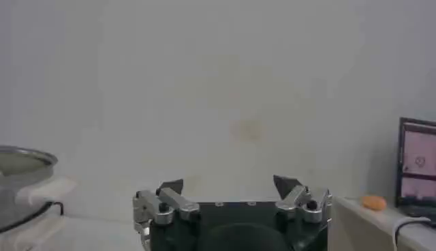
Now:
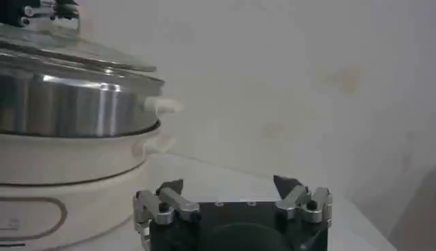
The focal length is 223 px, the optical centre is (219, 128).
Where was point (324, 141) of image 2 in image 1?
[241, 187]
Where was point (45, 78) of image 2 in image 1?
out of view
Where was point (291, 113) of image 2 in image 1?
[207, 165]
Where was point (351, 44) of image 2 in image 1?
[250, 100]
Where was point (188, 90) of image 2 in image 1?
[105, 152]
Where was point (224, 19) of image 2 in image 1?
[135, 84]
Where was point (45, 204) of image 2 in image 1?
out of view
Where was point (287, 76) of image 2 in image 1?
[199, 131]
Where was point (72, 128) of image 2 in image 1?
out of view
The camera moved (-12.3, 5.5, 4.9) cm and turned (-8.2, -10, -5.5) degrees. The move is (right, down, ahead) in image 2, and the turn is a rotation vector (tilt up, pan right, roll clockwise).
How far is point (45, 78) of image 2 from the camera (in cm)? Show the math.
Same point in image 1: out of view, so can't triangulate
Depth by eye ~ 21.6 cm
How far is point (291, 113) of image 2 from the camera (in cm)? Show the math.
Same point in image 1: (207, 165)
Lens distortion: small
Without the rotation = (207, 165) rotated by (8.2, 10, 5.5) degrees = (244, 133)
Disparity in x = 244 - 291 = -47 px
Pixels from centre = 244 - 219 = 25 px
Depth = (focal length * move right - pixels from centre * move ahead) / disparity = (223 * (-12.3) - 25 * 4.9) / (-47) = (-2742.9 - 122.5) / (-47) = -2865.4 / (-47) = 61.0 cm
